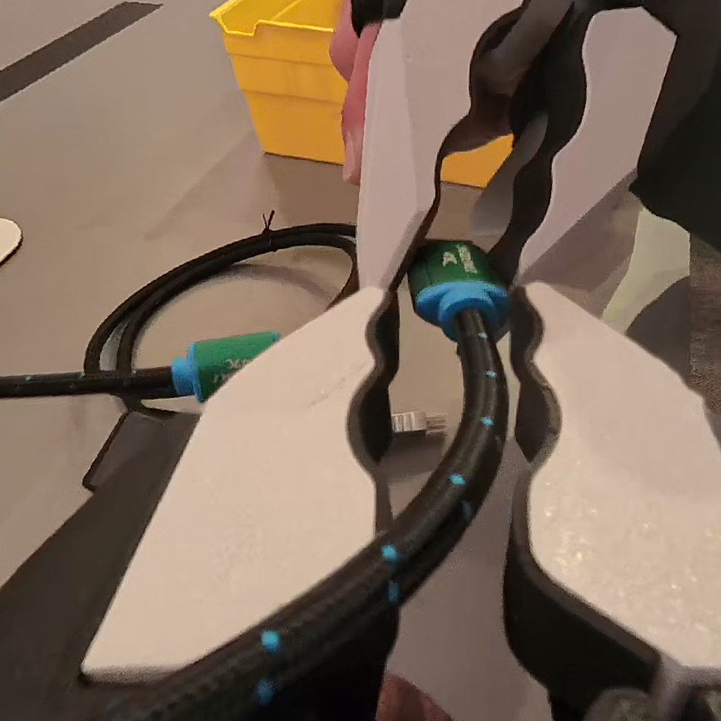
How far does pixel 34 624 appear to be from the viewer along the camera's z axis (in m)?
0.072

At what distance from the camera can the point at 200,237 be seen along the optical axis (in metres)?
0.454

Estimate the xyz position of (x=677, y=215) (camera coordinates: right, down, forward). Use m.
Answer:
(0.158, -0.071, 0.307)

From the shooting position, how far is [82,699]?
0.065 m

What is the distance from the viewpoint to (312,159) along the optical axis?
0.510 meters

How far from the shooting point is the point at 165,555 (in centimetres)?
7.7

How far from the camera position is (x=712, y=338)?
1298 mm

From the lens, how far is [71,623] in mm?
72

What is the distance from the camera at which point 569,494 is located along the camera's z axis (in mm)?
78

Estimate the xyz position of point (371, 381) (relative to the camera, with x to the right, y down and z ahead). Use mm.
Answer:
(3, 3, 100)

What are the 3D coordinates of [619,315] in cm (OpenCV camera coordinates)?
(15.3, -2.6, 36.7)

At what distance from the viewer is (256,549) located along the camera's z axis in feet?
0.251
